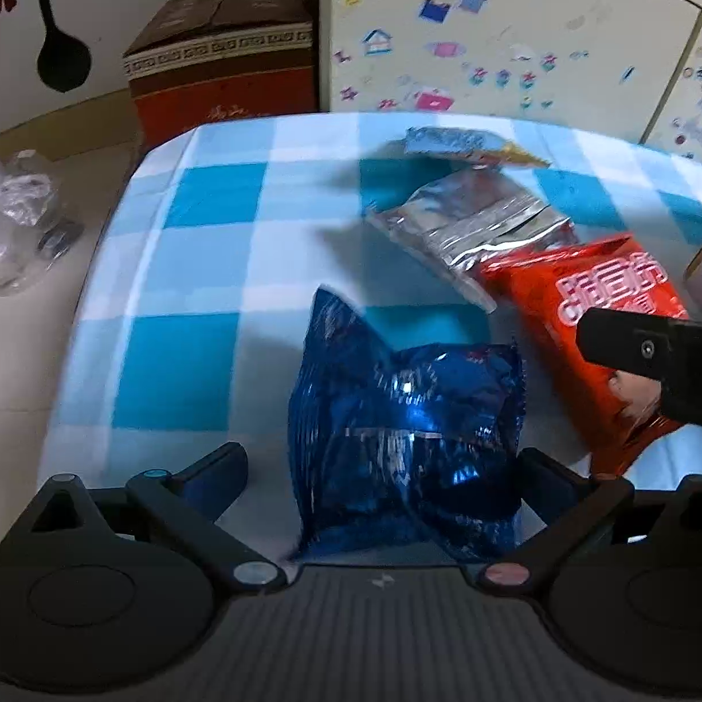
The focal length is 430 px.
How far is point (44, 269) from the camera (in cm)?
50.9
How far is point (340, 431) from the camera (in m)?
0.11
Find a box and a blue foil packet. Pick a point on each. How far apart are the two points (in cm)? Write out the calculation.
Box: at (227, 51), depth ≈ 33.8 cm
Blue foil packet: at (402, 442), depth ≈ 11.3 cm
Gap in the image plane ≈ 37.0 cm
Depth gap = 33.8 − 11.3 = 22.5 cm
Distance = √(gap in the image plane² + depth gap²) = √(37.0² + 22.5²) = 43.3 cm
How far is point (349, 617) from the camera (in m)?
0.05
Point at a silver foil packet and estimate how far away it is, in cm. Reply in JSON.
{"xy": [469, 216], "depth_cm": 17.5}
